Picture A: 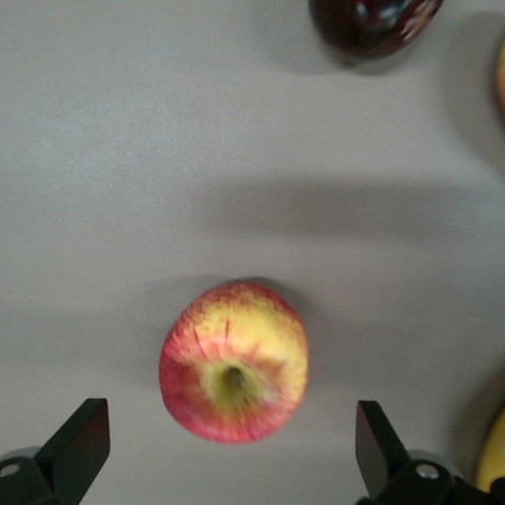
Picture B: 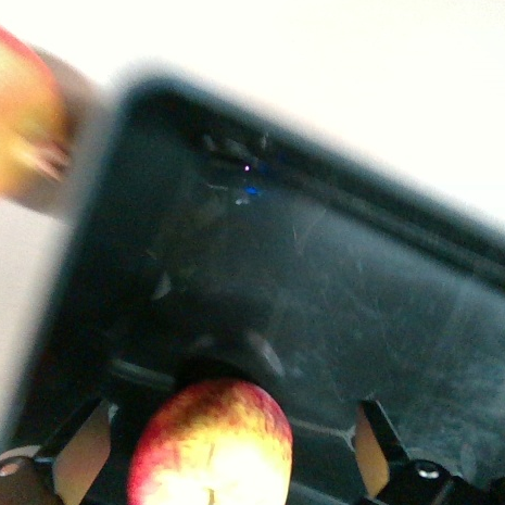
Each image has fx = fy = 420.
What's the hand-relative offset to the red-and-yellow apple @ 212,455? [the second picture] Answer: Left: 0.3 inches, down: 0.5 inches, back: 0.1 inches
